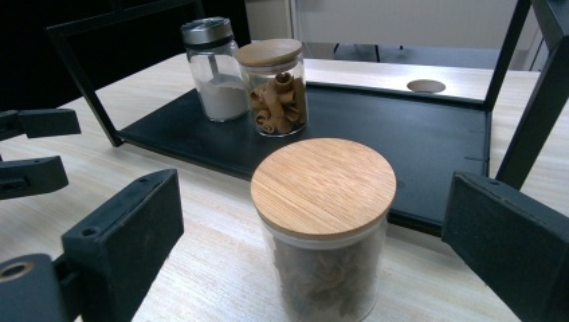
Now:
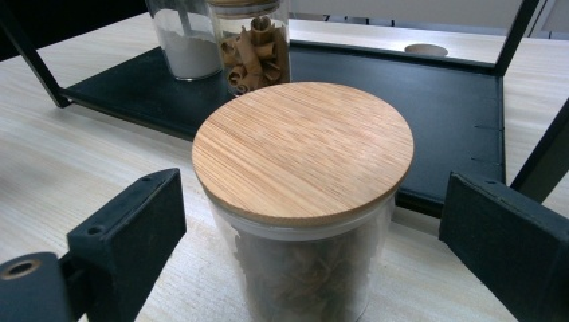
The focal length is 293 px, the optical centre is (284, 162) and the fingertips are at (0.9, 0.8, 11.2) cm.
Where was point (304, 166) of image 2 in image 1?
[325, 201]
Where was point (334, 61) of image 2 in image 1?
[344, 100]
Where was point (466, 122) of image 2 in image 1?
[457, 154]
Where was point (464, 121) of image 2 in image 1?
[456, 153]
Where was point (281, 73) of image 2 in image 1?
[299, 114]
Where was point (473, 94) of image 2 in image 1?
[464, 128]
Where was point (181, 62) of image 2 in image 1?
[215, 106]
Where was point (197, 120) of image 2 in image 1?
[233, 157]
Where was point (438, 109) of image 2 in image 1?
[433, 142]
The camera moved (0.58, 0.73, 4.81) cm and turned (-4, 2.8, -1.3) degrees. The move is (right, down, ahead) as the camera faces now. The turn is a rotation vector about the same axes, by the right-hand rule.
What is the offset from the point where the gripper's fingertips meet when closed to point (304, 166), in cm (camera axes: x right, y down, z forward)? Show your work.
Same point in image 1: (325, 201)
Lens distortion: small
Without the rotation = (325, 201) rotated by (4, -2.8, 1.3) degrees = (310, 181)
Disparity in y = 181 - 166 = 15 px
Pixels from centre = 181 - 162 = 19 px
Depth = (focal length · move down - pixels from centre · move ahead) / disparity = (293 · 0.73 - 19 · 4.81) / 15 = (213.89 - 91.39) / 15 = 122.5 / 15 = 8.2 cm
Right of the camera = (x - centre x) · depth / focal length = (304 - 284) · 8.2 / 293 = 0.6 cm
Down from the camera = (y - centre y) · depth / focal length = (166 - 162) · 8.2 / 293 = 0.1 cm
From the fingertips = (right, down, depth) - fingertips = (0.6, 0.1, 8.2) - (0.9, 0.8, 11.2) = (-0.3, -0.7, -3.0) cm
Between the fingers? maybe
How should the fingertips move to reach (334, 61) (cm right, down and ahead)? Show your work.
Same point in image 1: (344, 100)
Lens distortion: small
Without the rotation = (344, 100) rotated by (4, -2.8, 1.3) degrees = (332, 80)
Disparity in y = 80 - 61 = 19 px
Pixels from centre = 80 - 162 = -82 px
Depth = (focal length · move down - pixels from centre · move ahead) / disparity = (293 · 0.73 - (-82) · 4.81) / 19 = (213.89 - (-394.42)) / 19 = 608.31 / 19 = 32.0 cm
Right of the camera ≈ 5.6 cm
Down from the camera ≈ -11.2 cm
From the fingertips = (right, down, depth) - fingertips = (5.6, -11.2, 32.0) - (0.9, 0.8, 11.2) = (4.7, -12.0, 20.8) cm
Between the fingers? no
